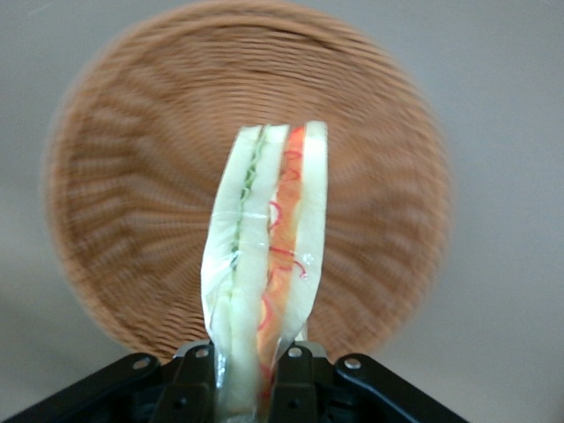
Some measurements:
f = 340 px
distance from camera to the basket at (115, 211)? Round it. Depth: 29 centimetres.
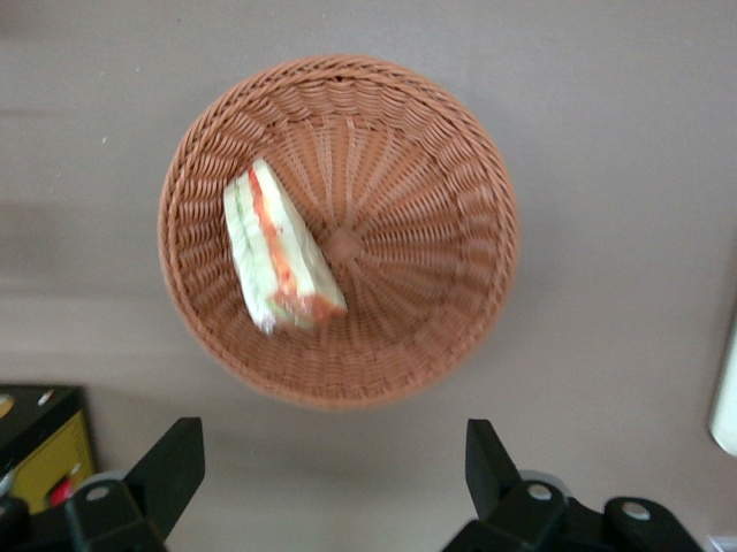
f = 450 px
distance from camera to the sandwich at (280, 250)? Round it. Depth: 31 centimetres.
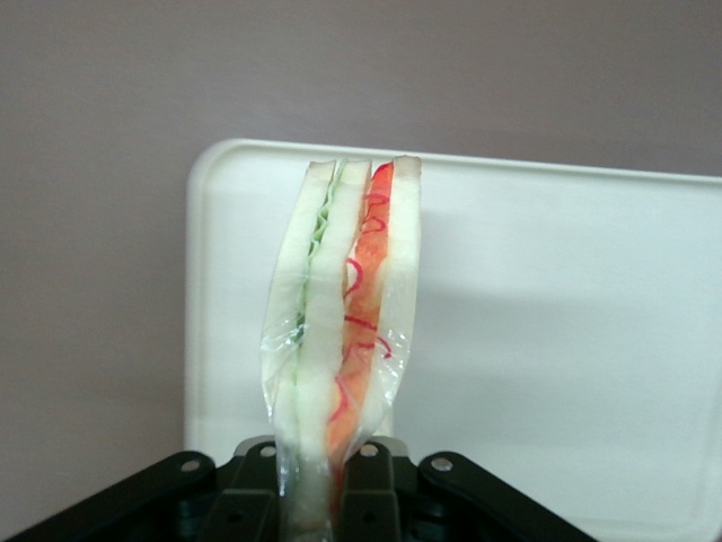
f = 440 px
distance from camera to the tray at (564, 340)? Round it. Depth: 30 centimetres.
